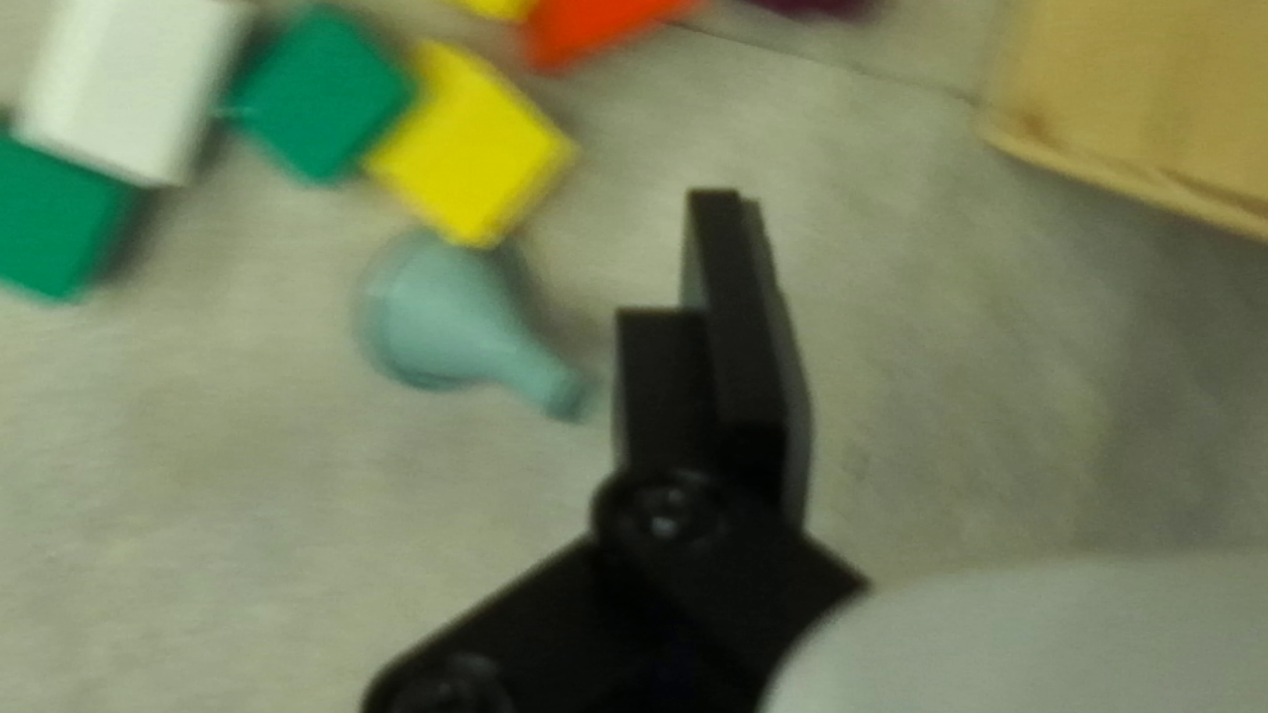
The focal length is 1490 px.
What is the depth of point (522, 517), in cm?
47.2
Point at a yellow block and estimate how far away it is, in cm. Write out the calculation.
Position in the image: (475, 152)
Edges: (409, 205), (510, 85)
Apparent span = sqrt((510 - 409)^2 + (205 - 85)^2) = 157 px
Real span: about 4.3 cm
Distance from the camera = focal length * real span / apparent span = 1490 * 4.3 / 157 = 40.8 cm
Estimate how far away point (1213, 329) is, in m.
0.546
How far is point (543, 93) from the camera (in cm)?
44.1
